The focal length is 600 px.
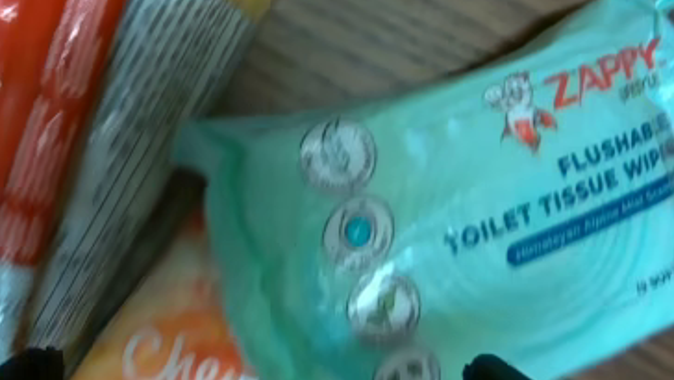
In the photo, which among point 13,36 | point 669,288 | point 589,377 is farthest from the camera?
point 589,377

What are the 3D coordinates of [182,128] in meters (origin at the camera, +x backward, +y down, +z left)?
(-0.119, -0.012, 0.031)

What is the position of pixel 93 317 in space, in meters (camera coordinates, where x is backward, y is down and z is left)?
(-0.129, 0.028, 0.054)

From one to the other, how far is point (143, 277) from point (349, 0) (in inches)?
3.21

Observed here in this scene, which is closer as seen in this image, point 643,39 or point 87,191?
point 87,191

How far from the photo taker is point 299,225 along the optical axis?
11.1 centimetres

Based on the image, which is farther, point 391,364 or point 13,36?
point 391,364

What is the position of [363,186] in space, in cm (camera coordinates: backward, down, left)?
(-11.4, -0.1, -0.5)

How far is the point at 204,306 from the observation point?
0.12m

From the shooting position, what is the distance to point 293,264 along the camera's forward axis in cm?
11.2

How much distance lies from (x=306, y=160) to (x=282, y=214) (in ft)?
0.04

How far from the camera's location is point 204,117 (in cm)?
12.6

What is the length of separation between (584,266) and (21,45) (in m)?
0.12

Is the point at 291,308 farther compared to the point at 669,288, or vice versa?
the point at 669,288

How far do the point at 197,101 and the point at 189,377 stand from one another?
0.06m

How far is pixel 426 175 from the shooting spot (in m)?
0.12

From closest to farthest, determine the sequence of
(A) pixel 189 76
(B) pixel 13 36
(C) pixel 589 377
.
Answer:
(B) pixel 13 36
(A) pixel 189 76
(C) pixel 589 377

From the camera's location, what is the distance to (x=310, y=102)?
0.15 metres

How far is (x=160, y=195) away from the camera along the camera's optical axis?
0.418 feet

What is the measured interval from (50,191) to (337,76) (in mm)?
74

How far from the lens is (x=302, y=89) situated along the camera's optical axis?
0.15 meters

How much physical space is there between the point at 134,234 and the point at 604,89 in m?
0.10

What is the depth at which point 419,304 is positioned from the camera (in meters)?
0.12
